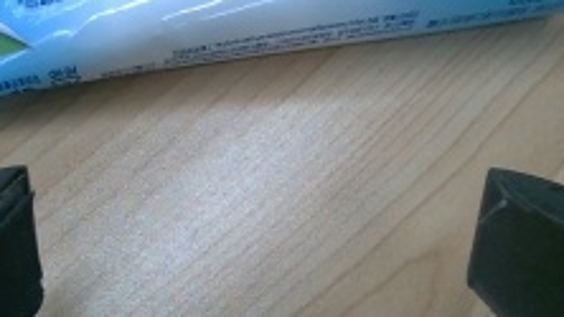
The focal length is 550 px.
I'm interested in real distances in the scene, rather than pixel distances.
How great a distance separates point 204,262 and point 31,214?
43 mm

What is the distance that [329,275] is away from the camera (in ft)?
0.416

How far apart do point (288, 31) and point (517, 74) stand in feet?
0.240

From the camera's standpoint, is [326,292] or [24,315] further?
[326,292]

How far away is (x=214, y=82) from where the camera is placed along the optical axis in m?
0.149

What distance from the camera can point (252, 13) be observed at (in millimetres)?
136

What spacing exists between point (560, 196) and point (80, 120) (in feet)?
0.343

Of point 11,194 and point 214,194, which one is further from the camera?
point 214,194

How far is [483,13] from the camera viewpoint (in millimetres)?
161

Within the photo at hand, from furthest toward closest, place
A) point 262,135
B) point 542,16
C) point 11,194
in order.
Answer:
point 542,16 → point 262,135 → point 11,194

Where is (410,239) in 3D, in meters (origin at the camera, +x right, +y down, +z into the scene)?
(0.031, 0.020, 0.136)

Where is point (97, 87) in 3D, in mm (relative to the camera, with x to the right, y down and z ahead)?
(-48, -18, 141)

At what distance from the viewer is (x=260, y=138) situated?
0.142 metres

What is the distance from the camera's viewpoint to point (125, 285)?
11.6cm

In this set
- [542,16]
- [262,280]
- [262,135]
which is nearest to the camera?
[262,280]

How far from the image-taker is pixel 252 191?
13.4 centimetres

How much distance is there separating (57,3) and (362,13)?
0.075 m

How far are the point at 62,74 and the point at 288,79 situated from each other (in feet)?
0.196

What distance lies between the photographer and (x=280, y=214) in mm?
132

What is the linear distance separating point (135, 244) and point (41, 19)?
5.7 centimetres

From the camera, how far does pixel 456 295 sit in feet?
0.428

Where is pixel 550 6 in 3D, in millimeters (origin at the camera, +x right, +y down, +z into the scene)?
(74, -42, 167)

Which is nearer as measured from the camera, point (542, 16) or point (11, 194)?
point (11, 194)
